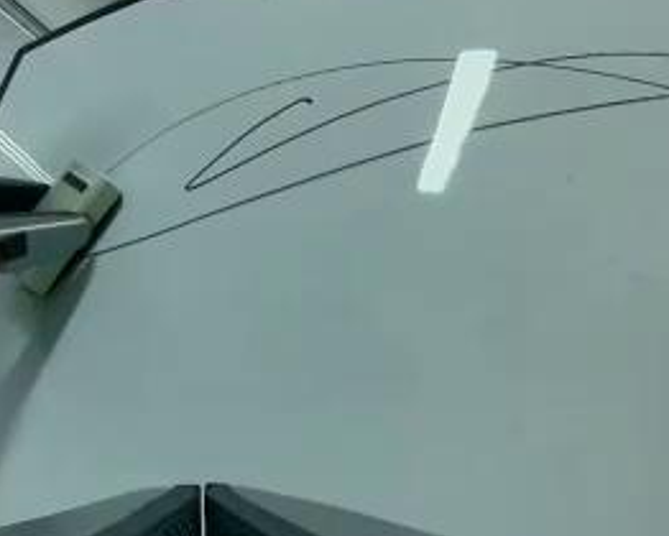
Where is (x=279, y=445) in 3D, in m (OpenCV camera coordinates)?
(-0.027, 0.099, 0.203)

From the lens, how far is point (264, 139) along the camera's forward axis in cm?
28.2

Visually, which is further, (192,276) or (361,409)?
(192,276)

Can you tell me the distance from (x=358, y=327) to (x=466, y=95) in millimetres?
183

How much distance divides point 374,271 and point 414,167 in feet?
0.253

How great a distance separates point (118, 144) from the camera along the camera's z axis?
307 millimetres

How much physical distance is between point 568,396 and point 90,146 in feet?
1.374

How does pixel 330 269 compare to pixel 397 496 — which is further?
pixel 330 269

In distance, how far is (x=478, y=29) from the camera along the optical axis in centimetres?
29.6

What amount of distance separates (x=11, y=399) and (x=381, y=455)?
0.285 m

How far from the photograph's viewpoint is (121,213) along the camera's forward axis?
0.277 meters

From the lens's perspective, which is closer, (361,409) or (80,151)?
(361,409)

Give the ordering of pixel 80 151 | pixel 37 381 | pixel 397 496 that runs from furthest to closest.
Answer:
pixel 80 151 > pixel 37 381 > pixel 397 496

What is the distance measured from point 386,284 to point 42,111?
0.438m

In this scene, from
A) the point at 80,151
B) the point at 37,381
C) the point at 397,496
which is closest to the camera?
the point at 397,496

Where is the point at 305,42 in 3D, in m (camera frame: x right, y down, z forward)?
(-0.017, -0.198, 0.317)

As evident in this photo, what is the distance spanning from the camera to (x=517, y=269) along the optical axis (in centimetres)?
22.5

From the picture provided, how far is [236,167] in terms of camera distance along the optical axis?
0.276 metres

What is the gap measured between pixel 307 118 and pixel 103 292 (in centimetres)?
20.4

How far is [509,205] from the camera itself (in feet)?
0.785

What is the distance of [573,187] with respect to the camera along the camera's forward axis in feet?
0.781

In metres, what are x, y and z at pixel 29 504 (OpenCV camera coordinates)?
(-0.216, 0.180, 0.196)

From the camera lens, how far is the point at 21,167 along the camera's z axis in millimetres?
326
